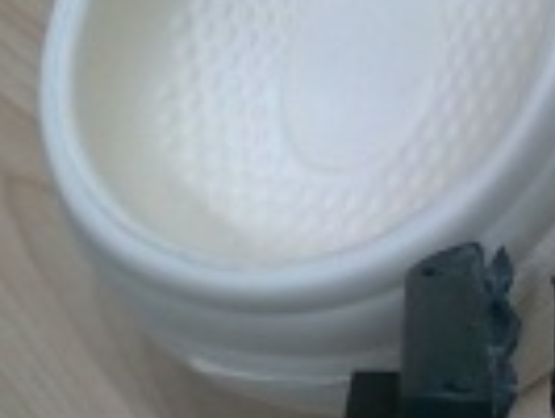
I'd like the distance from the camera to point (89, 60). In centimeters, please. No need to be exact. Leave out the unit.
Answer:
14
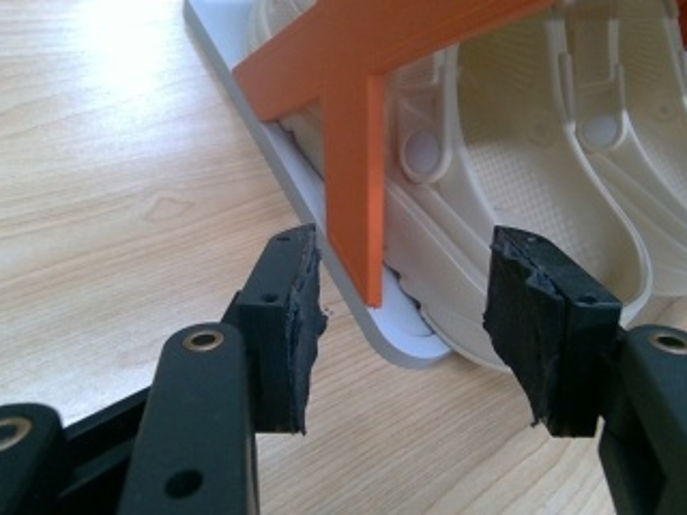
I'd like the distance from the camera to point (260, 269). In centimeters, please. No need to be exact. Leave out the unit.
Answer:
9
